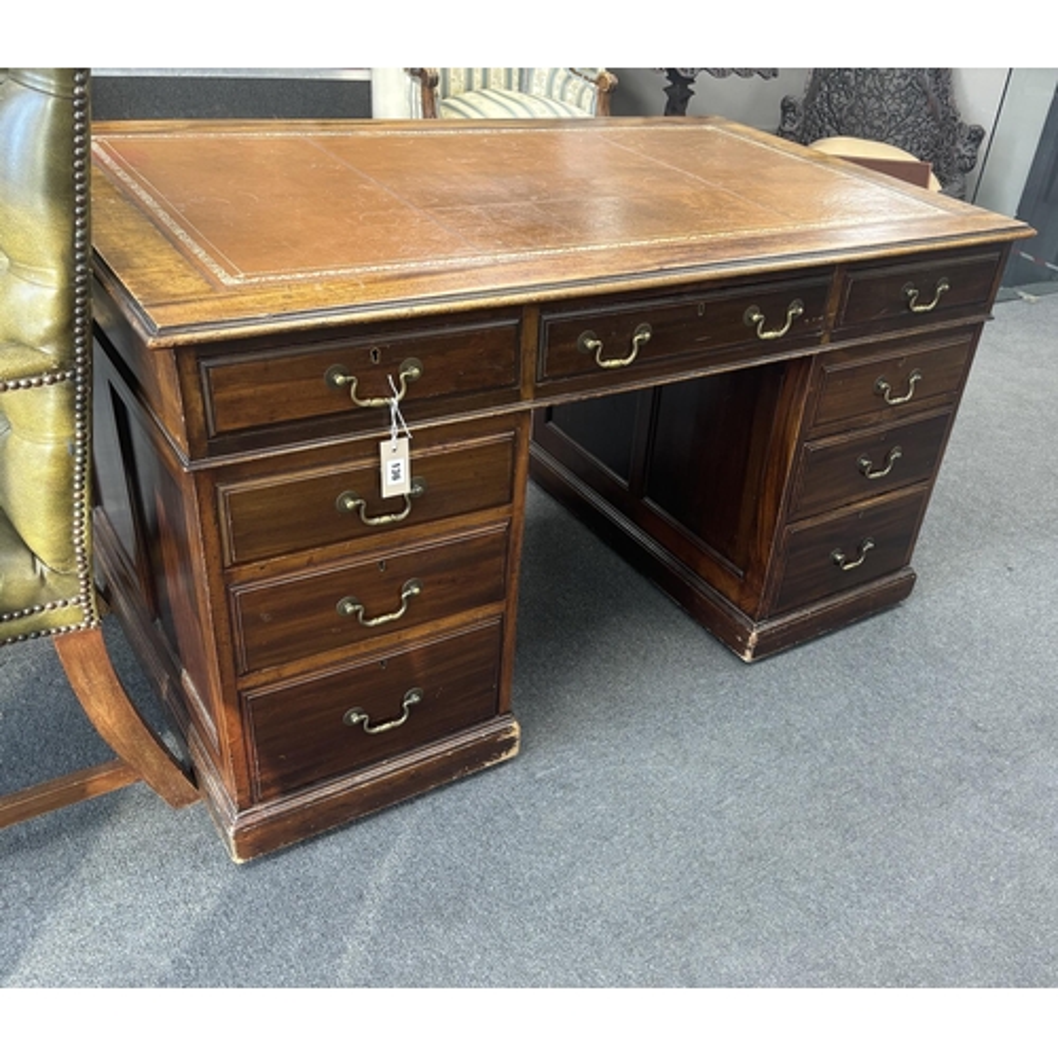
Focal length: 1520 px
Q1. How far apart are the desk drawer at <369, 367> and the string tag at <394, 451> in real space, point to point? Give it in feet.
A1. 0.4 feet

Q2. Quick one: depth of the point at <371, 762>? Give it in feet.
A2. 7.7 feet

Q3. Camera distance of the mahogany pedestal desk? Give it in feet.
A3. 6.9 feet

